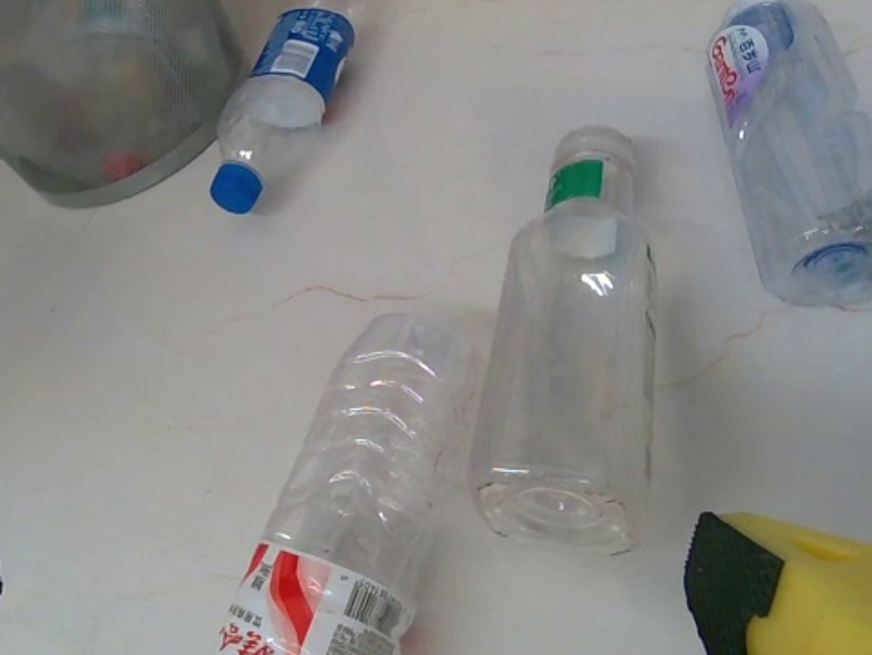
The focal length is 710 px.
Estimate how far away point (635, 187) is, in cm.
37.9
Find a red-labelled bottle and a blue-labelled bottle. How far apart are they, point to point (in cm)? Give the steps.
Red-labelled bottle: at (352, 554), depth: about 25.1 cm
Blue-labelled bottle: at (285, 68), depth: about 48.0 cm
Offset across the image: about 24.9 cm
Depth offset = 48.0 - 25.1 = 22.9 cm
Distance = sqrt(offset across the image^2 + depth offset^2) = sqrt(24.9^2 + 22.9^2) = 33.8 cm
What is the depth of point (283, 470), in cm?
35.1
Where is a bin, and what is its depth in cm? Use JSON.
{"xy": [28, 46], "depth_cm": 43.9}
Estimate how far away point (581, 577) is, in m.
0.275
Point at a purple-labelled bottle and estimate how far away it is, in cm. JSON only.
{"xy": [807, 146], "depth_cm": 30.0}
